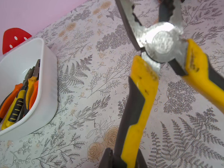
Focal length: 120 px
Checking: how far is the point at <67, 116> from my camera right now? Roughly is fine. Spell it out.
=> Twenty-eight centimetres.
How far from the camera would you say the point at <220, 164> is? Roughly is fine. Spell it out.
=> Fourteen centimetres.
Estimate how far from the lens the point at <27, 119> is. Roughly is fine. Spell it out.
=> Twenty-five centimetres.
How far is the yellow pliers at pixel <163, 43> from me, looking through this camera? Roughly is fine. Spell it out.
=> Six centimetres.
